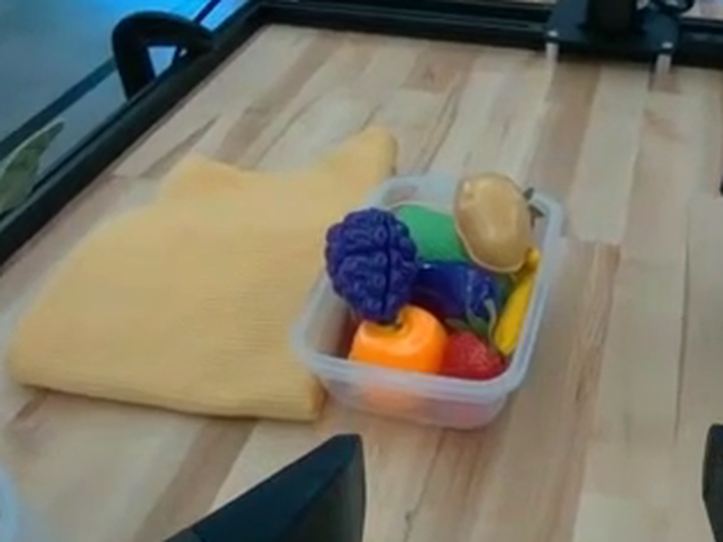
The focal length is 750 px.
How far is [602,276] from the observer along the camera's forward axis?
1.560ft

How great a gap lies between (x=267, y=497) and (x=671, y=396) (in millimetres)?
362

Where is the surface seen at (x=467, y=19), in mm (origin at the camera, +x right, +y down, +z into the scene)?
(112, -260, 786)

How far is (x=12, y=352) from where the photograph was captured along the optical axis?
17.26 inches

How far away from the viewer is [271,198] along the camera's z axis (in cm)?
52.4

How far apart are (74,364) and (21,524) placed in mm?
145

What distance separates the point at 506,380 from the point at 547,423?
0.06 metres

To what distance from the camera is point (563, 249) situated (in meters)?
0.50

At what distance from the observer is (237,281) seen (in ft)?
1.51

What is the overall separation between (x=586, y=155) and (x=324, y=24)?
356 millimetres

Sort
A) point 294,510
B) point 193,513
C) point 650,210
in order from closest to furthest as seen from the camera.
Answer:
point 294,510, point 193,513, point 650,210

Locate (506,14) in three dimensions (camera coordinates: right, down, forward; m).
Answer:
(0.155, -0.269, 0.794)

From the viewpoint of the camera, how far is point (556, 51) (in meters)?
0.73

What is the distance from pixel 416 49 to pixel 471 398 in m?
0.50

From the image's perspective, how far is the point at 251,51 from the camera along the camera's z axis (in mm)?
785

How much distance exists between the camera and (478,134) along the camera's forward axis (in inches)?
24.66

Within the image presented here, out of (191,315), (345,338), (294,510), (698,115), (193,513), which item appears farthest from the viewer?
(698,115)

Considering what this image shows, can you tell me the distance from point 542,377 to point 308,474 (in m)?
0.34

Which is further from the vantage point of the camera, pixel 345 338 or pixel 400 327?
pixel 345 338

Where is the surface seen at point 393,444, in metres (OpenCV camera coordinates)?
(0.018, 0.091, 0.388)

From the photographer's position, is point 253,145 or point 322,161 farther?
point 253,145

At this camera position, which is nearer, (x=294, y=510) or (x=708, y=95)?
(x=294, y=510)

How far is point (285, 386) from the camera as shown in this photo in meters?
0.41
